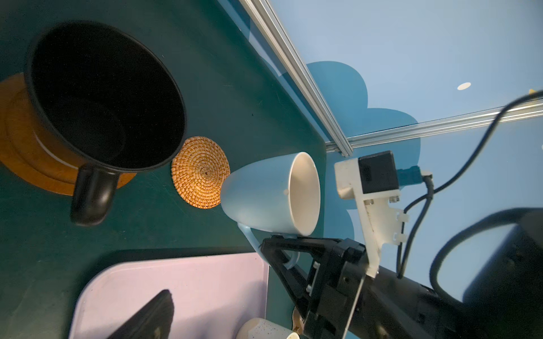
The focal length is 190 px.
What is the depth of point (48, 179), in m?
0.166
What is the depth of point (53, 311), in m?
0.167
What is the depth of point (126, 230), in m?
0.215
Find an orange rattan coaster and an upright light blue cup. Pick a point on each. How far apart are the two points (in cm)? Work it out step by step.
Orange rattan coaster: at (199, 172), depth ≈ 29.2 cm
Upright light blue cup: at (264, 193), depth ≈ 18.3 cm
Offset across the image ≈ 10.5 cm
Depth offset = 29.2 − 18.3 = 10.9 cm
Total distance = √(offset across the image² + depth offset²) = √(10.5² + 10.9²) = 15.1 cm
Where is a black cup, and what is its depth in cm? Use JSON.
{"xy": [102, 97], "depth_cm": 18.1}
